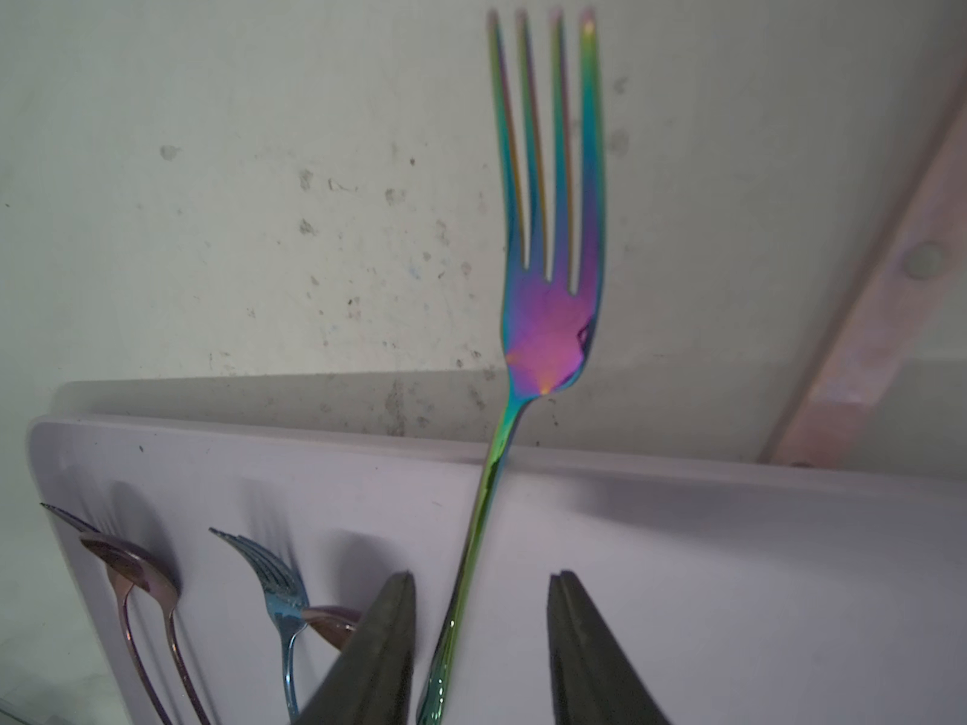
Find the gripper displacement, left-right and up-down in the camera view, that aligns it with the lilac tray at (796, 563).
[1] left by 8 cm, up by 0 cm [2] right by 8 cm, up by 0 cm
[2] right by 8 cm, up by 0 cm
